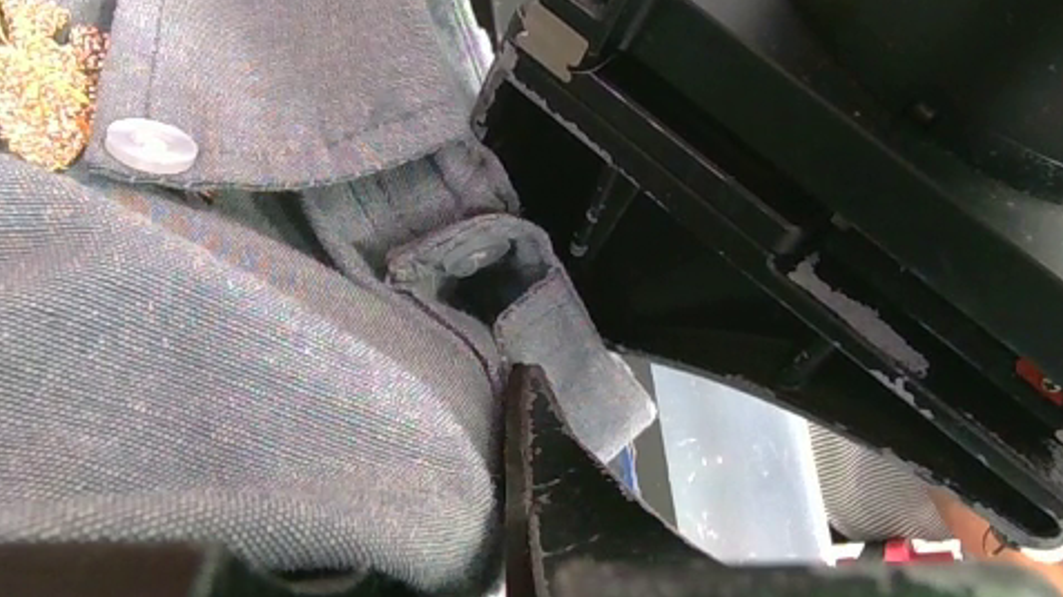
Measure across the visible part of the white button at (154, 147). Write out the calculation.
Physical span ~ 1.4 cm
Edge pixels: (105, 135), (194, 157)
Span in the image = sqrt((194 - 105)**2 + (157 - 135)**2) = 92 px
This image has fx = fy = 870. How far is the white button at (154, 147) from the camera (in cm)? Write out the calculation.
Distance = focal length * physical span / span in the image = 870 * 1.4 / 92 = 13.2 cm
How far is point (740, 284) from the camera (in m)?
0.136
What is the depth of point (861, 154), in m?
0.103
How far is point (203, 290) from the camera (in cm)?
9.9
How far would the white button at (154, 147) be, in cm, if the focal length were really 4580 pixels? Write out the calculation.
Distance = focal length * physical span / span in the image = 4580 * 1.4 / 92 = 69.7 cm
